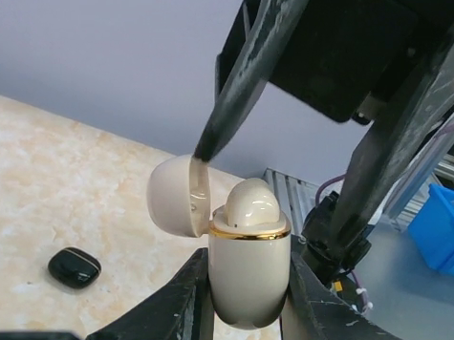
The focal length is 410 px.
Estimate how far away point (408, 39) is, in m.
0.148
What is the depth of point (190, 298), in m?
0.098
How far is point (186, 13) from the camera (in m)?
0.697
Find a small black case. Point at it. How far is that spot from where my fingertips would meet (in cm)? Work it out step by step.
Where the fingertips would meet: at (246, 262), depth ≈ 14.9 cm
Small black case: at (75, 268), depth ≈ 45.9 cm
Ahead = object depth − fingertip depth = 45.9 − 14.9 = 31.0 cm
Right of the fingertips ≈ -19.1 cm
Down from the fingertips ≈ 4.7 cm
Straight-line distance = √(ahead² + right² + down²) = √(31.0² + (-19.1)² + 4.7²) = 36.7 cm
